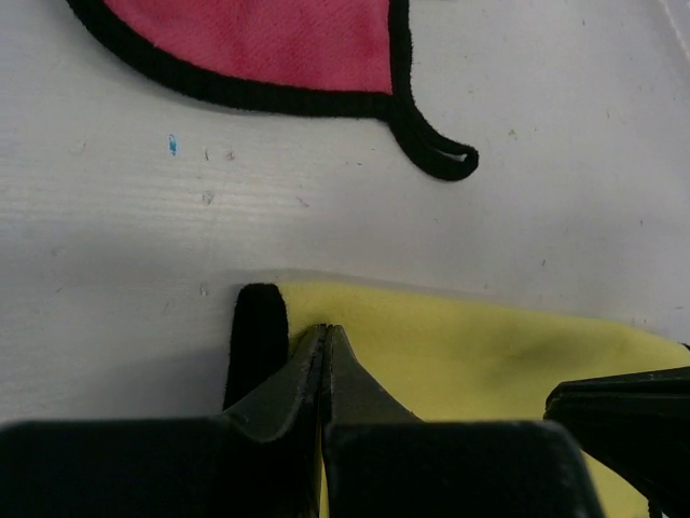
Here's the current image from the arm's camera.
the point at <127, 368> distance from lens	12.9 centimeters
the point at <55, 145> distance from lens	11.8 centimeters
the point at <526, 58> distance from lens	21.0 centimeters
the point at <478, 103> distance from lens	19.6 centimeters
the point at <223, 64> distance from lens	13.0 centimeters
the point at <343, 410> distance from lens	7.8 centimeters
